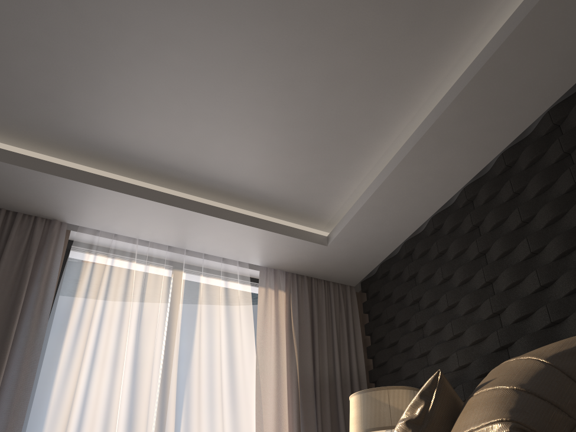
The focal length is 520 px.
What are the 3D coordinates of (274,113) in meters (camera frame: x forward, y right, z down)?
(3.09, -0.08, -0.61)

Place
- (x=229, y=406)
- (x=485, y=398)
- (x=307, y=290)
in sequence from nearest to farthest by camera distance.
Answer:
(x=485, y=398)
(x=229, y=406)
(x=307, y=290)

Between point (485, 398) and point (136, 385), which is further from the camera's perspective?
point (136, 385)

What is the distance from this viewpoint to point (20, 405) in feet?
10.2

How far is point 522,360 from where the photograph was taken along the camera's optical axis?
151 centimetres

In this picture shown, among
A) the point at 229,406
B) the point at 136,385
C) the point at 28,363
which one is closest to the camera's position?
the point at 28,363

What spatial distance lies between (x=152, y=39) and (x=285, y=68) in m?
0.68

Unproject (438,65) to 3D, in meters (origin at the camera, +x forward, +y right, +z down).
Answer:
(2.76, 0.82, -0.82)

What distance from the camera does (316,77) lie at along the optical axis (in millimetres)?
2847

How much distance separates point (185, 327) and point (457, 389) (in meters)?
1.97

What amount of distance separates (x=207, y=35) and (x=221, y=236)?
171cm

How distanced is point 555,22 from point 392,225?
1.89m

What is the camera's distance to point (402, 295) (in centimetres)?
397

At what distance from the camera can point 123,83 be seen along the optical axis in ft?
9.54

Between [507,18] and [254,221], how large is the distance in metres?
2.19

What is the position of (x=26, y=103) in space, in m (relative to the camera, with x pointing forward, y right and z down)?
(3.05, -1.45, -0.63)

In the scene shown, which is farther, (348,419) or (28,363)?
(348,419)

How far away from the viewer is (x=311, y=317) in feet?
14.6

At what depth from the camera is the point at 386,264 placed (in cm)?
430

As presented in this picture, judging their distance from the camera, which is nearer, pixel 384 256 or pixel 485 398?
pixel 485 398

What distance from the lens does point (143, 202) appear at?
11.7 feet

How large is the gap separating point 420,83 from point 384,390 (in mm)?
1735

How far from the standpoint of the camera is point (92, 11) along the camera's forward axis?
2.52 meters
